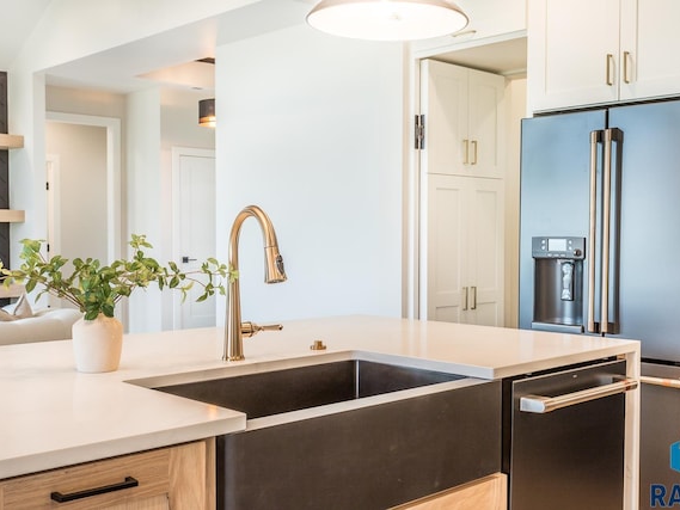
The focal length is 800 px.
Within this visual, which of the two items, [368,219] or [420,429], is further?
[368,219]

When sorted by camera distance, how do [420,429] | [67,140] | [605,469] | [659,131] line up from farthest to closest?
[67,140] > [659,131] > [605,469] > [420,429]

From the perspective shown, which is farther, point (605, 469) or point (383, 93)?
point (383, 93)

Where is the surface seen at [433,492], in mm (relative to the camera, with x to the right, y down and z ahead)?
(194, 496, 1661)

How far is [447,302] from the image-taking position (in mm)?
4089

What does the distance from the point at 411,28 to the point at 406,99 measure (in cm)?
161

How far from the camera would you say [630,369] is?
7.58ft

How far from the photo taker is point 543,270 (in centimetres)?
320

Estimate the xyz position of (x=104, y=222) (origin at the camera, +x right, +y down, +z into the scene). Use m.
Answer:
(-2.50, -0.34, 8.46)

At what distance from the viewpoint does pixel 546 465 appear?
1.95 meters

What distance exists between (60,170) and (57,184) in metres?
0.18

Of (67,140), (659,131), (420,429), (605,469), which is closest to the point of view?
(420,429)

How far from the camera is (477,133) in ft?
13.8

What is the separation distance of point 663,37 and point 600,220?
70cm

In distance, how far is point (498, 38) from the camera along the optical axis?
3521mm

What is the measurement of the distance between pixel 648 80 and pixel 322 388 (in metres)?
1.77

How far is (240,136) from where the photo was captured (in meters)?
4.92

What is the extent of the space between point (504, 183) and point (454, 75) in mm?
692

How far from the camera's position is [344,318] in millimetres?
2939

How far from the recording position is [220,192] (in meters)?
5.10

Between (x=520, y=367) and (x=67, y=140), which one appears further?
(x=67, y=140)

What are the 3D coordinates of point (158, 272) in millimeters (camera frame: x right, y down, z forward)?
(-418, 41, 1833)

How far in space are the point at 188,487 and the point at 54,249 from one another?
7.43m
